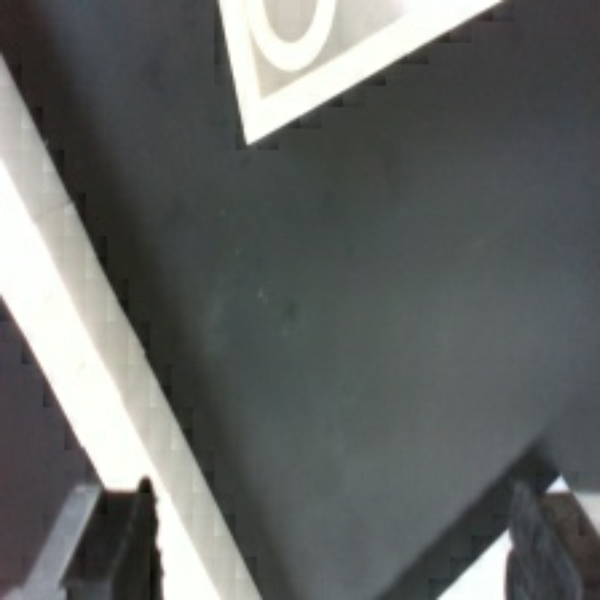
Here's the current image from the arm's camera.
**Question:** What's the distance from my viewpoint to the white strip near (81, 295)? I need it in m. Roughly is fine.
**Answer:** 0.17 m.

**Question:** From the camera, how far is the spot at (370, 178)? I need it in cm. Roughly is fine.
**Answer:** 19 cm.

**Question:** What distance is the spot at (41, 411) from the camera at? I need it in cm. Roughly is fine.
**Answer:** 21 cm.

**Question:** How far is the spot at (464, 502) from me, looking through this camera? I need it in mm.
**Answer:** 219 mm.

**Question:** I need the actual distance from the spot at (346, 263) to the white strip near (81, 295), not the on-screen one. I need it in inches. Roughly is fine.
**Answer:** 4 in.

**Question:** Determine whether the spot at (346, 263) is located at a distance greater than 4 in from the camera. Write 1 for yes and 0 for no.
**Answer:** 1

